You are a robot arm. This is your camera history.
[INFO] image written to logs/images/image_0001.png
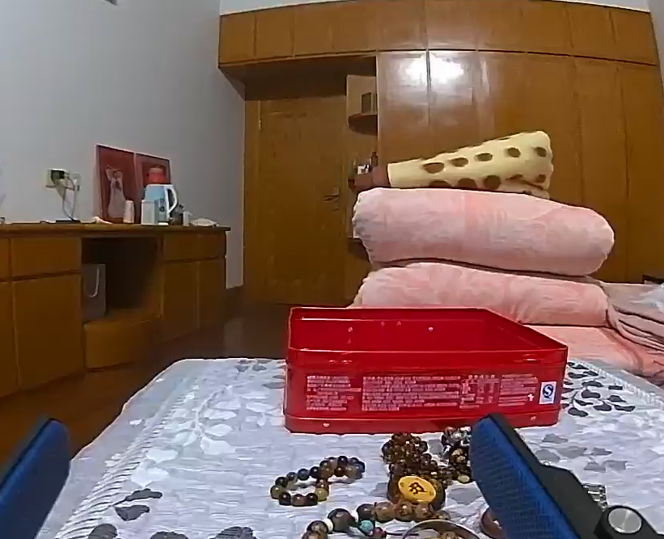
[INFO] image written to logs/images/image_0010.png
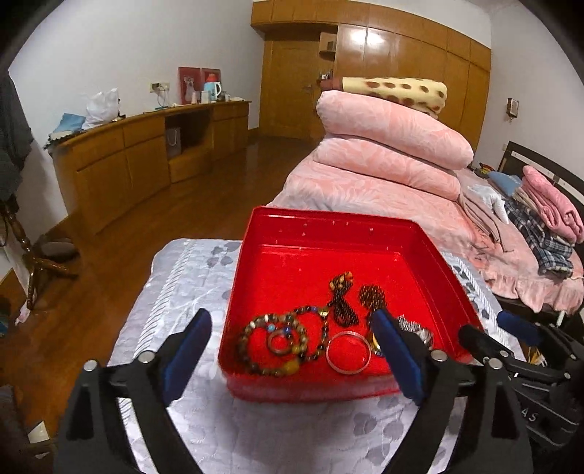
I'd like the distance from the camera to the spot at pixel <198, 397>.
0.16 meters
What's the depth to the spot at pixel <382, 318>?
0.10 meters
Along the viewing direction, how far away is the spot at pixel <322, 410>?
0.16 meters
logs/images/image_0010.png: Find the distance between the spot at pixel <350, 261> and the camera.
0.33 meters
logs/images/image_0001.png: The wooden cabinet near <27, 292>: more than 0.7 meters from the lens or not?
yep
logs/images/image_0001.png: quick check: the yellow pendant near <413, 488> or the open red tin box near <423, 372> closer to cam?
the yellow pendant
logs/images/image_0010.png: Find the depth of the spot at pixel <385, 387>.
0.15 meters
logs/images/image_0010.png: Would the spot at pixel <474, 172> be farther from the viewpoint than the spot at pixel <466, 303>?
yep
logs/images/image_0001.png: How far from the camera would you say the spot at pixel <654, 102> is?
3.08 meters
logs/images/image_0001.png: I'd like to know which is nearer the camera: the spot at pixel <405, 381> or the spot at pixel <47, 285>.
the spot at pixel <405, 381>
